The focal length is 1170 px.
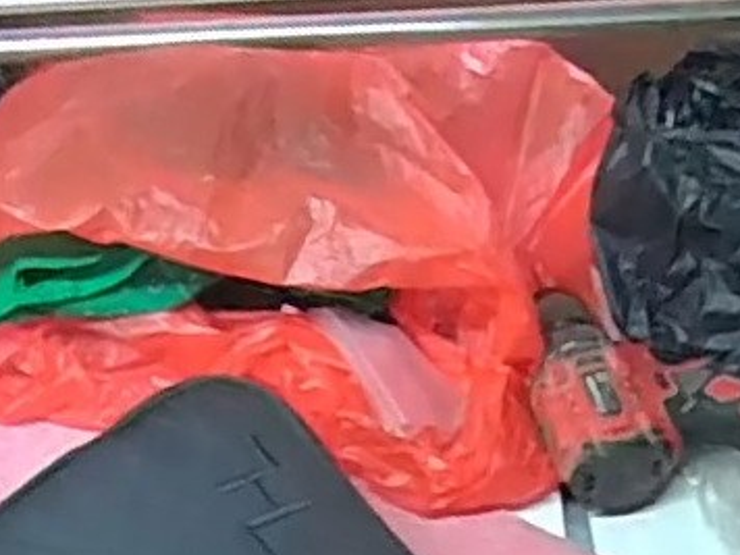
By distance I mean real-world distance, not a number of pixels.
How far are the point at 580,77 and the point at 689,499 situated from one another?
0.897ft

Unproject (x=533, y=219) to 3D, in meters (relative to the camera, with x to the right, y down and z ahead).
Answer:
(0.106, -0.038, 0.761)

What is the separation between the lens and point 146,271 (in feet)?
2.123

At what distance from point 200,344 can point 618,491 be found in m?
0.249

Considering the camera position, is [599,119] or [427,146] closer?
[427,146]

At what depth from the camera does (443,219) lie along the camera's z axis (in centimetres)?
61.9

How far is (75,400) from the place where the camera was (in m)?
0.671

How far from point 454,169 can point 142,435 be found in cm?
22.7

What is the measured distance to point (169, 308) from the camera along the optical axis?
66.7 cm

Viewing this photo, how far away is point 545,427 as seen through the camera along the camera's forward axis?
2.116 feet

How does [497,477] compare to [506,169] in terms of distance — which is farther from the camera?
[506,169]

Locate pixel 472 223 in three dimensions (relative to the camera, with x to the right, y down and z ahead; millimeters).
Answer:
(55, -29, 624)

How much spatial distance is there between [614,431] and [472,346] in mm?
104

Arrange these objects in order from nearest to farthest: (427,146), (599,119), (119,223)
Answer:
(119,223), (427,146), (599,119)

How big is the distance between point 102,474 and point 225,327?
170 mm

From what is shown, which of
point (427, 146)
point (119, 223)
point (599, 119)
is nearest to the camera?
point (119, 223)

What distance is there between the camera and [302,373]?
0.638 metres

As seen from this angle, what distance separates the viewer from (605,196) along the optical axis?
671 millimetres

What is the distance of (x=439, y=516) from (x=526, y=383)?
0.094 metres

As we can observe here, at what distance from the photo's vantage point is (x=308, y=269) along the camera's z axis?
1.977 ft

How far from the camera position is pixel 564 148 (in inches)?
29.19

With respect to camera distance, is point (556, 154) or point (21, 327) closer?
point (21, 327)

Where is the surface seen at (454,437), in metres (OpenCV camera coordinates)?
(0.046, 0.087, 0.633)
